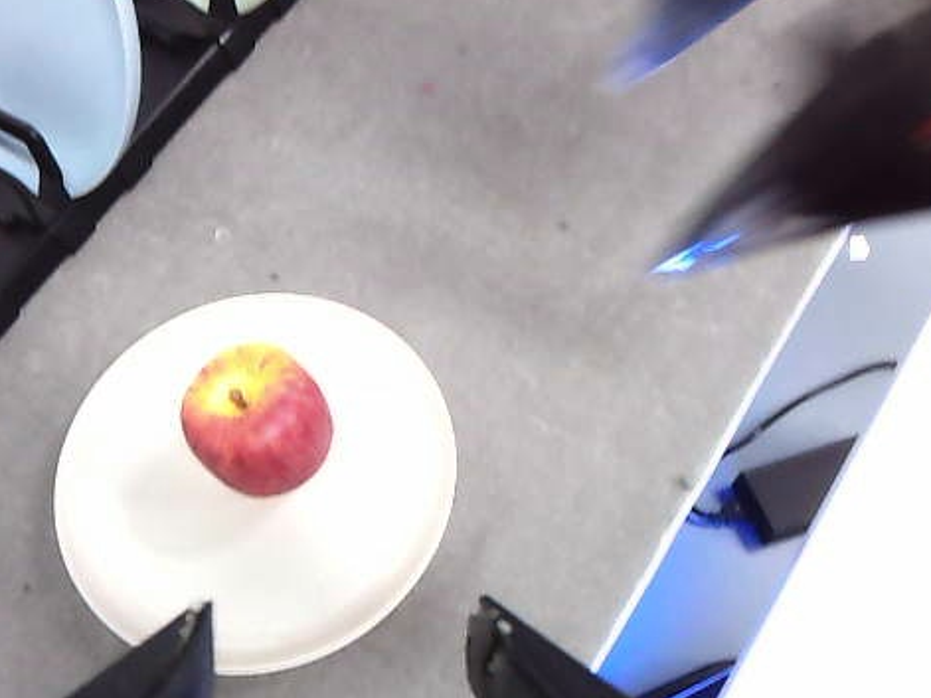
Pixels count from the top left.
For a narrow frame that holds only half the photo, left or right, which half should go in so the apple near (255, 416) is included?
Left.
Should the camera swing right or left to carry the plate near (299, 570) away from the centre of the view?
Right.
